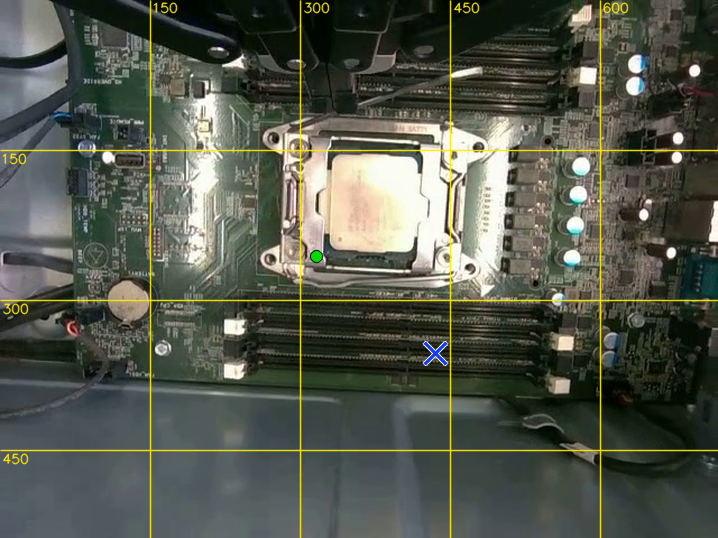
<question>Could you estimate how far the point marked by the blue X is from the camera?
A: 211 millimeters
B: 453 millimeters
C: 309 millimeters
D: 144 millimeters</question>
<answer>A</answer>
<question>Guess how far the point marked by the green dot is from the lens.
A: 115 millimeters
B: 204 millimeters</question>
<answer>B</answer>
